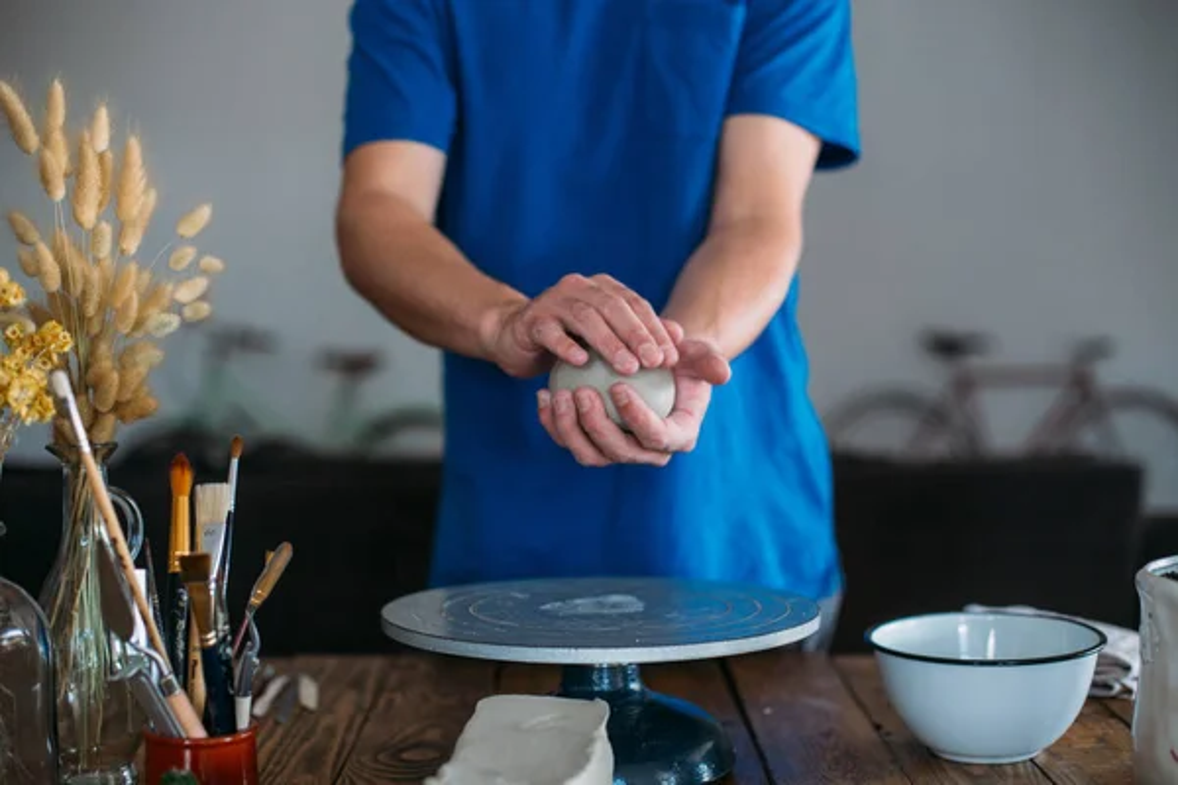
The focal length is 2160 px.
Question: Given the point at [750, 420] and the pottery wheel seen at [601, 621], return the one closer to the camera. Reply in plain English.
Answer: When the point at [750, 420] and the pottery wheel seen at [601, 621] are compared by distance to the camera, the closer is the pottery wheel seen at [601, 621].

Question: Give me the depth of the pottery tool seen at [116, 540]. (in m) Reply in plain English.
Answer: The pottery tool seen at [116, 540] appears at a camera distance of 1.25 m.

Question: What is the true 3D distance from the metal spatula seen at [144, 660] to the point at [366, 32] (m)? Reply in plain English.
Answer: The metal spatula seen at [144, 660] and the point at [366, 32] are 0.86 m apart.

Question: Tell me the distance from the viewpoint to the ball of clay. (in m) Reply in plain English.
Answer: From where the picture was taken, the ball of clay is about 1.60 m away.

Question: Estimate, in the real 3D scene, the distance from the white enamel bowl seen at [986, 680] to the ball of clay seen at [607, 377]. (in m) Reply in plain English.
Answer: The 3D distance between the white enamel bowl seen at [986, 680] and the ball of clay seen at [607, 377] comes to 0.37 m.

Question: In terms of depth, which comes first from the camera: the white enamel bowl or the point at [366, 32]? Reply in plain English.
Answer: Between the white enamel bowl and the point at [366, 32], the one more in the foreground is the white enamel bowl.

